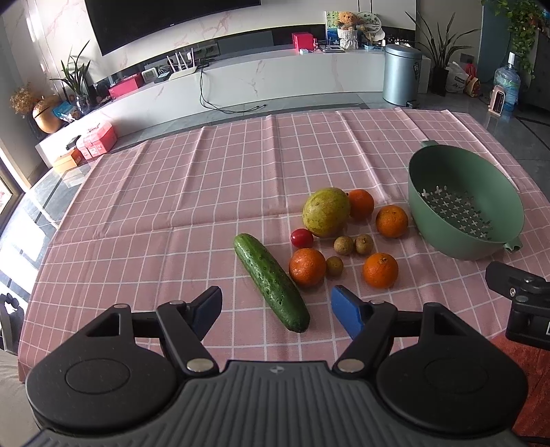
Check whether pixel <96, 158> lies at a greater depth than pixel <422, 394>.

yes

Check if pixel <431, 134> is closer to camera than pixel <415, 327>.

no

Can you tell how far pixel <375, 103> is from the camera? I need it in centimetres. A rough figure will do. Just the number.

142

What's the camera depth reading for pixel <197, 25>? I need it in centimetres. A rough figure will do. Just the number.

129

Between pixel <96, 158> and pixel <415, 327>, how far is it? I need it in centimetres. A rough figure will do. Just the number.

210

